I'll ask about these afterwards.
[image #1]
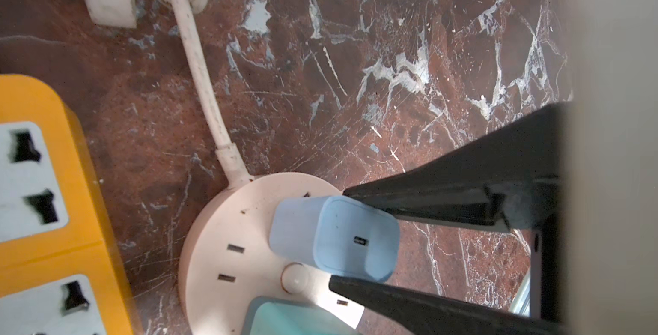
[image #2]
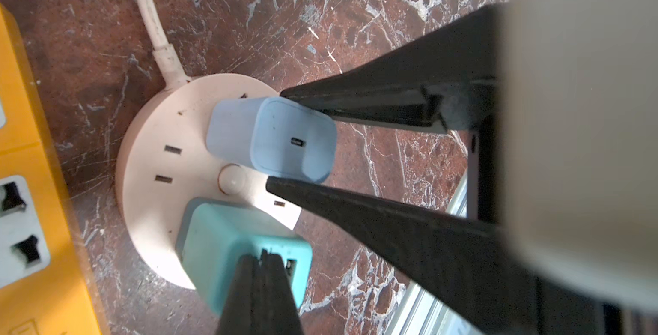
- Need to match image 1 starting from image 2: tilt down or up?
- Up.
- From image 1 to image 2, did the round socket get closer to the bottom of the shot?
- No.
